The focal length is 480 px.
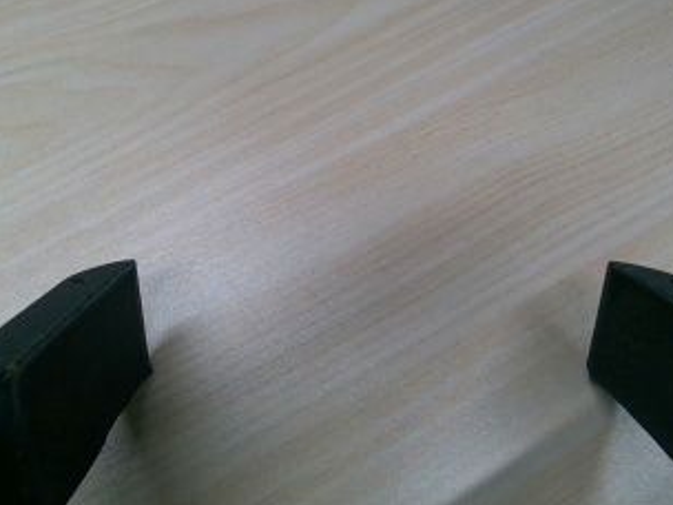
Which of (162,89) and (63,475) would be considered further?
(162,89)

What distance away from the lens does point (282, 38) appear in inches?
5.65

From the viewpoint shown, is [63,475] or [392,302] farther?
[392,302]

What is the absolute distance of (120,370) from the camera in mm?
79

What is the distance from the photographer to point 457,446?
9.8cm

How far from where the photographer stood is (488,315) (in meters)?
0.110

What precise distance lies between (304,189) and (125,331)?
0.058 m

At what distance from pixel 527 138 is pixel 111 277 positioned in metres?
0.108

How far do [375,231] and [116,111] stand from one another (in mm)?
79

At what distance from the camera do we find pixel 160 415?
9.8 cm

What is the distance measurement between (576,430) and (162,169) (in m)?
0.114

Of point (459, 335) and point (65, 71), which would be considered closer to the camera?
point (459, 335)

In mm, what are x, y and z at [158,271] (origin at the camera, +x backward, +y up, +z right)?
(-111, -4, -42)

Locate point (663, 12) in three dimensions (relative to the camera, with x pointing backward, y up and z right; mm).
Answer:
(-152, 75, 101)

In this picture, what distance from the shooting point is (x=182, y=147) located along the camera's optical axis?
0.126 metres

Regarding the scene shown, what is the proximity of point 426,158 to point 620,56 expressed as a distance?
7.1 cm

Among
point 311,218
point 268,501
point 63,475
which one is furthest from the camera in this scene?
point 311,218

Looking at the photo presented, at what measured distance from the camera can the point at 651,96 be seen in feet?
0.451

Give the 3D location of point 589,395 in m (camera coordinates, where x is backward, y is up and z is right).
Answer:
(-0.103, -0.030, 0.054)

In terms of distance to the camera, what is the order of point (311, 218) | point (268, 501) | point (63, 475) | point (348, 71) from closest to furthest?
1. point (63, 475)
2. point (268, 501)
3. point (311, 218)
4. point (348, 71)

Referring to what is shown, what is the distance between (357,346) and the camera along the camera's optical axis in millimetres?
106

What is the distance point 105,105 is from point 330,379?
97mm

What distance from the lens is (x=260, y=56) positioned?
0.140 m
